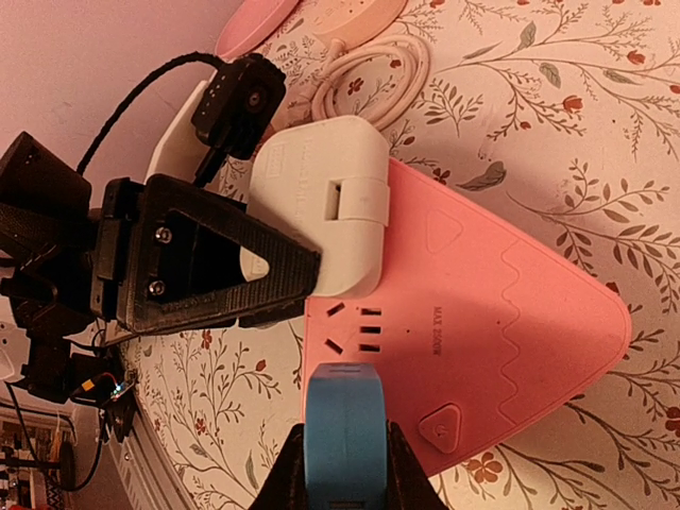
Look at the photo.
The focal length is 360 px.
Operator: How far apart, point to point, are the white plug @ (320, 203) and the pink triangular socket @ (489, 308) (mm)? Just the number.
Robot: 65
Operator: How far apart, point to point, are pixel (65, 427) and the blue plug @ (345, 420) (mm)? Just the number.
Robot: 809
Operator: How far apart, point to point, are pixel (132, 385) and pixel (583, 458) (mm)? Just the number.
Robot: 448
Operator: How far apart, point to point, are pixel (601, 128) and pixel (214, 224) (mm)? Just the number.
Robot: 187
